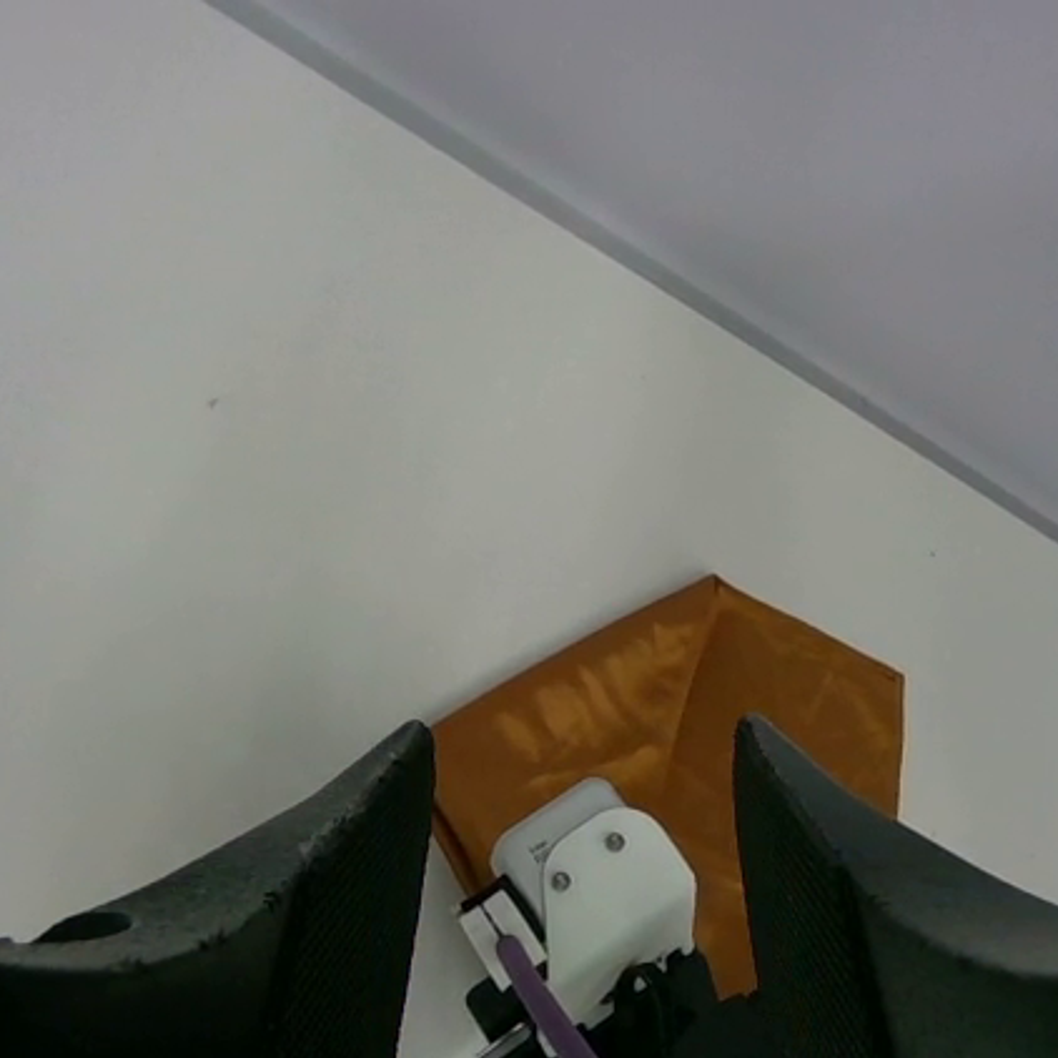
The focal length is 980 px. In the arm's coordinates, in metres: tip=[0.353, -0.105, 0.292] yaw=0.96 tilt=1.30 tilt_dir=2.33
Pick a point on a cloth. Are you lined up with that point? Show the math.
Cloth: at (635, 708)
Where the gripper would land if it went straight down: (160, 871)
Offset right in the picture: about 0.220 m
Offset up in the picture: about 0.092 m
Picture right, in the arm's axes = (cos(yaw), sin(yaw)) = (cos(0.96), sin(0.96)) = (0.574, 0.819)
Picture up, in the arm's axes = (-sin(yaw), cos(yaw)) = (-0.819, 0.574)
Move = offset right * picture right + offset up * picture up = 0.220 * (0.574, 0.819) + 0.092 * (-0.819, 0.574) = (0.051, 0.233) m
New position = tip + move = (0.353, -0.105) + (0.051, 0.233) = (0.404, 0.128) m
Distance to move = sqrt(0.051^2 + 0.233^2) = 0.239 m
Lined up (within 0.02 m)? 0.239 >= 0.02, so no
